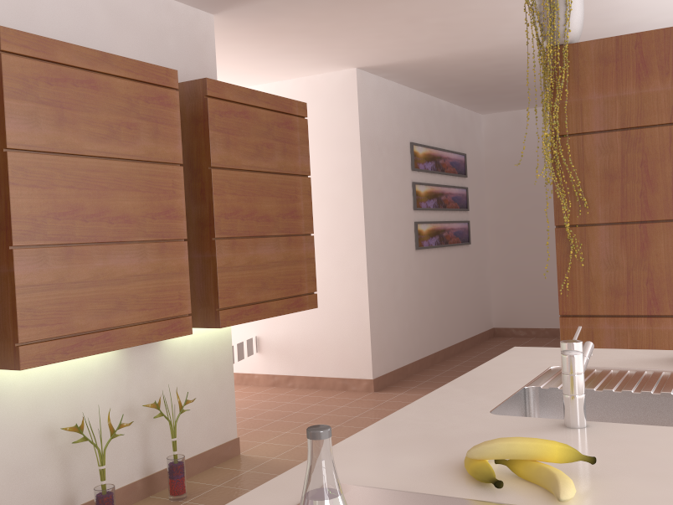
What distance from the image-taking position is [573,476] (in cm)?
118

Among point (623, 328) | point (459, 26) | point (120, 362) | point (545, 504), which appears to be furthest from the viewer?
point (459, 26)

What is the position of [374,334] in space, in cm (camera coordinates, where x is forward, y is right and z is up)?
(578, 30, -64)

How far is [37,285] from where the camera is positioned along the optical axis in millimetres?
2696

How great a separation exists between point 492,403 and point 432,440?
12.9 inches

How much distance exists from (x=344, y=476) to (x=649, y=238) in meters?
2.30

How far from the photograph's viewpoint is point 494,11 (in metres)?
4.38

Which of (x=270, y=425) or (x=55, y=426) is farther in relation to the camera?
(x=270, y=425)

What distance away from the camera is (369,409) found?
5151 millimetres

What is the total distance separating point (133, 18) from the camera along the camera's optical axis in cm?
367

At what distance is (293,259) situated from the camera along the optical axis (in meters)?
4.15

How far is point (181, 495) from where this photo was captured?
11.6 feet

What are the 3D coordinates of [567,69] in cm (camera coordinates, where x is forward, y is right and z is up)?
(320, 101, 79)

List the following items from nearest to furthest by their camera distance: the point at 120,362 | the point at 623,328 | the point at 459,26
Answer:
1. the point at 623,328
2. the point at 120,362
3. the point at 459,26

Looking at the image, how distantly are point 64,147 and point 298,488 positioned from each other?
2.03 m

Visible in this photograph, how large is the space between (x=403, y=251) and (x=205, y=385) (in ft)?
8.85

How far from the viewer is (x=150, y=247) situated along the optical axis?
319 centimetres

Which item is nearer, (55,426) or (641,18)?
(55,426)

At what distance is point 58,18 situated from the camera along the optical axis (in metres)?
3.28

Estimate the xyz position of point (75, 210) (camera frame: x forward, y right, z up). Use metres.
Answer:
(2.86, -0.99, 0.16)

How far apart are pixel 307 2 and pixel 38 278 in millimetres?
2200

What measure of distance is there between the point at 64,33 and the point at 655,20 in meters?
3.60
